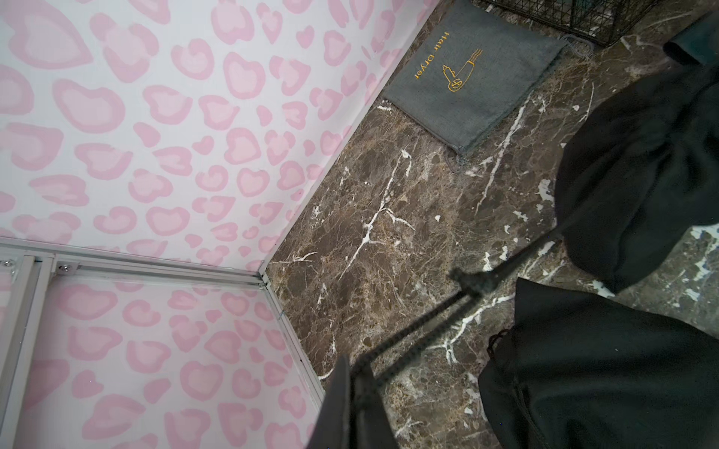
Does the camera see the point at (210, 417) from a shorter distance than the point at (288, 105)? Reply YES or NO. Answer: YES
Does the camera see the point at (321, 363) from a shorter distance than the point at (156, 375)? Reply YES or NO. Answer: NO
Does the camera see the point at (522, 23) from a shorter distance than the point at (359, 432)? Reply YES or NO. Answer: NO
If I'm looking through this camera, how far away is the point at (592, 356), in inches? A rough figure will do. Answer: about 9 in
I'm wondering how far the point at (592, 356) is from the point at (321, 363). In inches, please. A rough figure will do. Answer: about 16 in
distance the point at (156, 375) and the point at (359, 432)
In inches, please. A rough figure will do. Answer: about 19 in
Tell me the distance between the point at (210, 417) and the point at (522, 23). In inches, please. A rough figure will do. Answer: about 31 in
